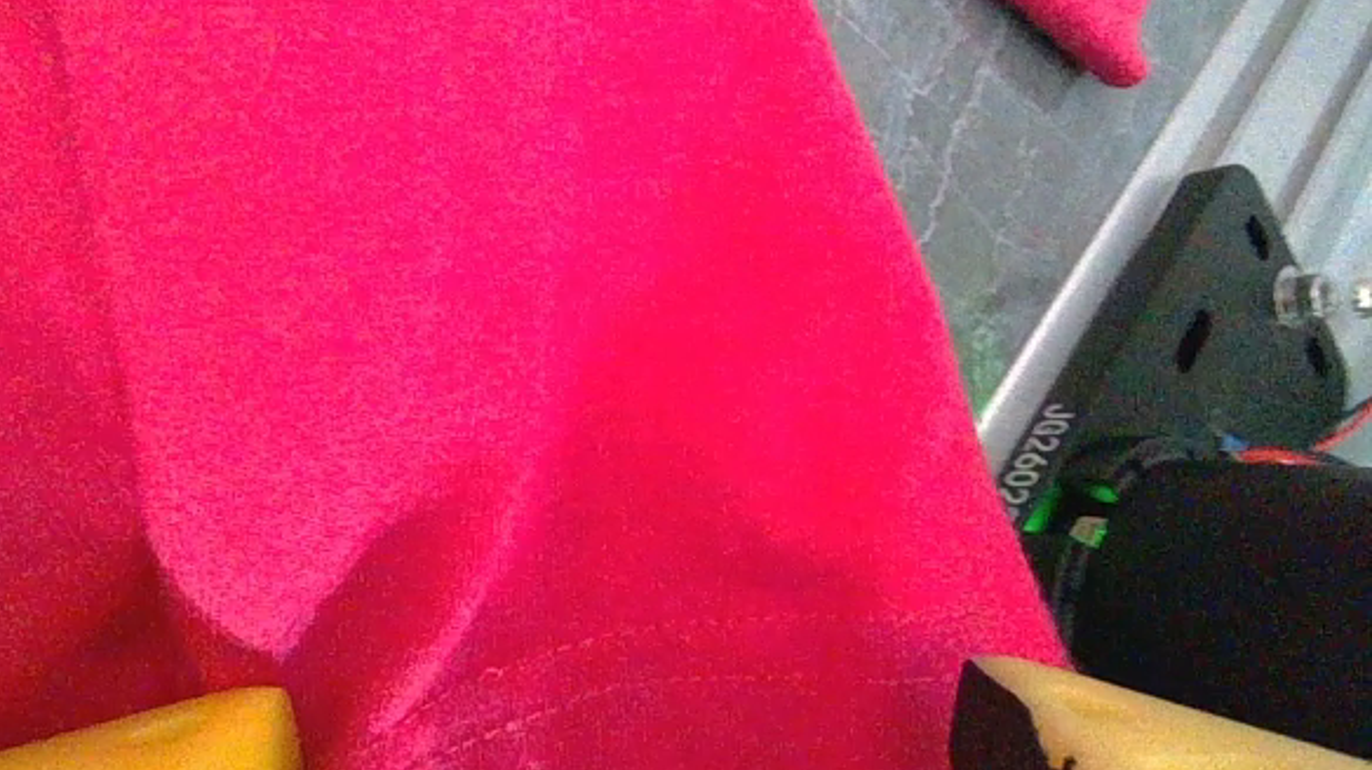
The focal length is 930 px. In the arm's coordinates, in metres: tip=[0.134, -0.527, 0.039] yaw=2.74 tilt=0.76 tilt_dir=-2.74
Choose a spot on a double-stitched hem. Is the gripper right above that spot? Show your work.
Double-stitched hem: at (644, 707)
Going straight down, the gripper lands at: (547, 676)
Gap right in the image ≈ 0.012 m
Gap up in the image ≈ -0.005 m
Image right, in the arm's axes = (cos(yaw), sin(yaw)) = (cos(2.74), sin(2.74)) = (-0.920, 0.391)
Image up, in the arm's axes = (-sin(yaw), cos(yaw)) = (-0.391, -0.920)
Move = gap right · image right + gap up · image up = 0.012 · (-0.920, 0.391) + (-0.005) · (-0.391, -0.920) = (-0.009, 0.009) m
Goal = tip + move = (0.134, -0.527) + (-0.009, 0.009) = (0.125, -0.518) m
Distance to move = √((-0.009)² + 0.009²) = 0.013 m
Lined up (within 0.02 m)? 0.013 < 0.02, so yes
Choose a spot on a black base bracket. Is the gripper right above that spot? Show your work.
Black base bracket: at (1220, 332)
Going straight down, the gripper lands at: (547, 676)
Gap right in the image ≈ 0.150 m
Gap up in the image ≈ 0.046 m
Image right, in the arm's axes = (cos(yaw), sin(yaw)) = (cos(2.74), sin(2.74)) = (-0.920, 0.391)
Image up, in the arm's axes = (-sin(yaw), cos(yaw)) = (-0.391, -0.920)
Move = gap right · image right + gap up · image up = 0.150 · (-0.920, 0.391) + 0.046 · (-0.391, -0.920) = (-0.156, 0.016) m
Goal = tip + move = (0.134, -0.527) + (-0.156, 0.016) = (-0.022, -0.511) m
Distance to move = √((-0.156)² + 0.016²) = 0.157 m
Lined up (within 0.02 m)? 0.157 ≥ 0.02, so no
